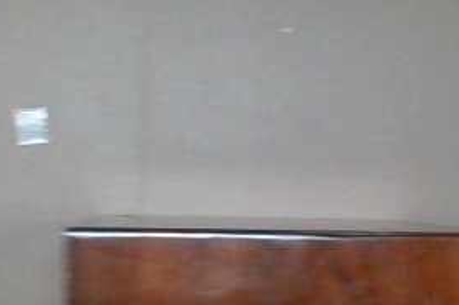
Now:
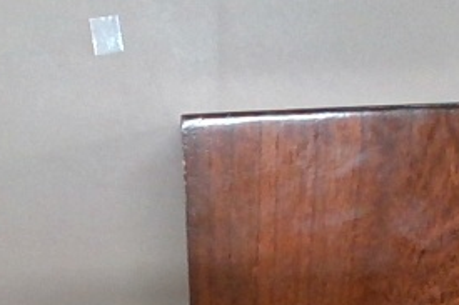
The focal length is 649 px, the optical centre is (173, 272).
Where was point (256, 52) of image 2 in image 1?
[177, 151]
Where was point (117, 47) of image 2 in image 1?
[41, 138]
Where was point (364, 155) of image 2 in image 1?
[244, 277]
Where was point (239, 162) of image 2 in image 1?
[121, 277]
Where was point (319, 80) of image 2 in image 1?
[238, 182]
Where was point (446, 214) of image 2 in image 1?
out of view
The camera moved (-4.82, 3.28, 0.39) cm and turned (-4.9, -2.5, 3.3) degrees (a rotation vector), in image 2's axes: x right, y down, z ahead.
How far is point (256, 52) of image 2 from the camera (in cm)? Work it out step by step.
In image 1: (177, 151)
Lens distortion: small
Without the rotation = (177, 151) rotated by (4.9, 2.5, -3.3) degrees = (197, 92)
Shift in x = 197 - 256 = -59 px
Pixels from centre = 197 - 173 = 24 px
Depth = (focal length · move right - pixels from centre · move ahead) / shift = (649 · (-4.82) - 24 · 0.39) / (-59) = (-3128.18 - 9.36) / (-59) = -3137.54 / (-59) = 53.2 cm
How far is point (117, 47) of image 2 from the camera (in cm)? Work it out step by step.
In image 1: (41, 138)
Lens distortion: small
Without the rotation = (41, 138) rotated by (4.9, 2.5, -3.3) degrees = (59, 88)
Shift in x = 59 - 117 = -58 px
Pixels from centre = 59 - 173 = -114 px
Depth = (focal length · move right - pixels from centre · move ahead) / shift = (649 · (-4.82) - (-114) · 0.39) / (-58) = (-3128.18 - (-44.46)) / (-58) = -3083.72 / (-58) = 53.2 cm
